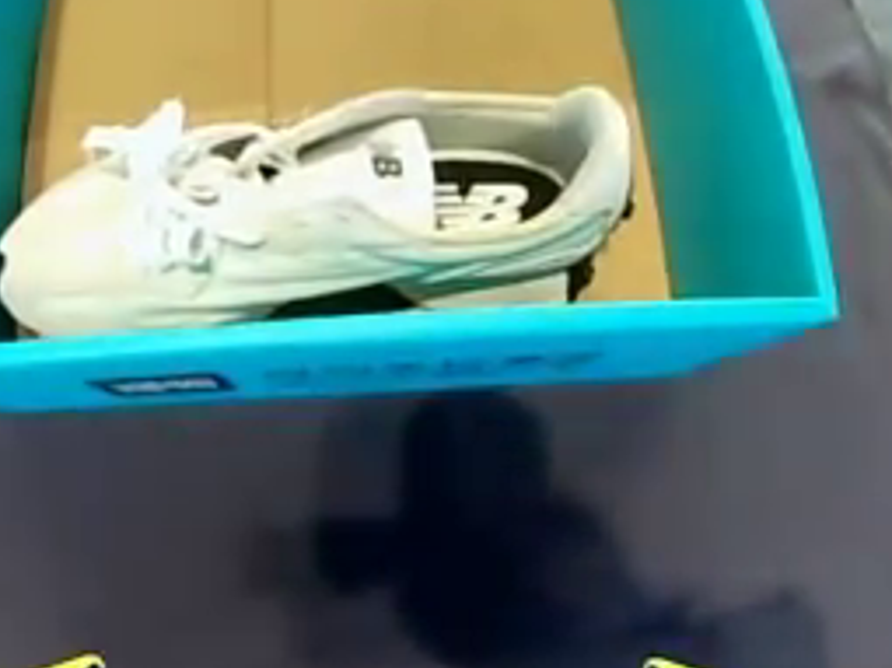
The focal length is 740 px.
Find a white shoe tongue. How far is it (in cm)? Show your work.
Pixel: (379, 173)
Edge pixels: (281, 174), (432, 174)
Size in the image = 432 − 281 = 151 px
True size ≈ 5.8 cm
Distance from the camera = focal length × true size ÷ size in the image = 740 × 5.8 ÷ 151 = 28.4 cm
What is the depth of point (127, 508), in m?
0.359
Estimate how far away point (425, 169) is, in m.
0.273
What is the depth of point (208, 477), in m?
0.362
